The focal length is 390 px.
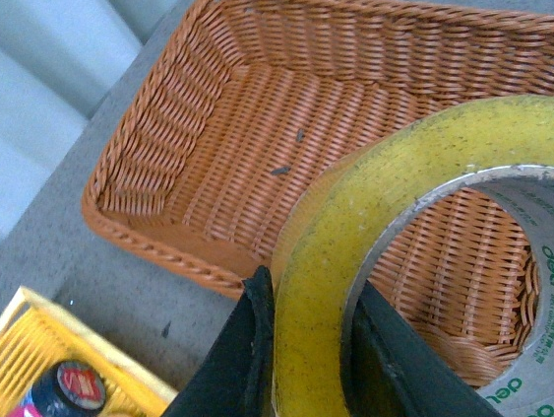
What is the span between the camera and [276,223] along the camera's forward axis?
1.010 feet

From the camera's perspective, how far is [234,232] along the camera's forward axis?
314 millimetres

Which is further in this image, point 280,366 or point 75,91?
point 75,91

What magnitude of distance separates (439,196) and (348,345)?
0.04 metres

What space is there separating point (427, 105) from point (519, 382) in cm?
23.6

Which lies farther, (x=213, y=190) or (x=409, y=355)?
(x=213, y=190)

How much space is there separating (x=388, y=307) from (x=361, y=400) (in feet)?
0.07

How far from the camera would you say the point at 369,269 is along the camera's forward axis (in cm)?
8.1

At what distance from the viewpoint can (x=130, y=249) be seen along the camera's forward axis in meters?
0.27

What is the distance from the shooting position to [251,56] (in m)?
0.38

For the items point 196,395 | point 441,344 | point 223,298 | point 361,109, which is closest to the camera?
point 196,395

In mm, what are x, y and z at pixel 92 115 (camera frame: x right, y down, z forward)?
(-208, -104, 435)

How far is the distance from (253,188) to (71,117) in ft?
0.75

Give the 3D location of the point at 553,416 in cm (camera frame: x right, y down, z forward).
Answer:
(7.9, 6.0, 11.4)

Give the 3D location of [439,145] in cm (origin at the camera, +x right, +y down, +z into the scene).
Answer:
(3.3, -1.3, 8.1)

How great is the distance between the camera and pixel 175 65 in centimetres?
34.1

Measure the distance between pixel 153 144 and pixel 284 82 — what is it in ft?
0.43

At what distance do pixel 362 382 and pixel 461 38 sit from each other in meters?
0.28

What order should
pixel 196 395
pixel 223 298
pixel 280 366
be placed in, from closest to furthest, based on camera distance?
pixel 196 395 < pixel 280 366 < pixel 223 298

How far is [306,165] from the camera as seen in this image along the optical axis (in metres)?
0.32

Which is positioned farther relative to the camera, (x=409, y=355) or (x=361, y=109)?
(x=361, y=109)

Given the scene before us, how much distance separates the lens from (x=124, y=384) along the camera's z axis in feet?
0.87

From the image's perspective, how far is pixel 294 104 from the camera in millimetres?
348
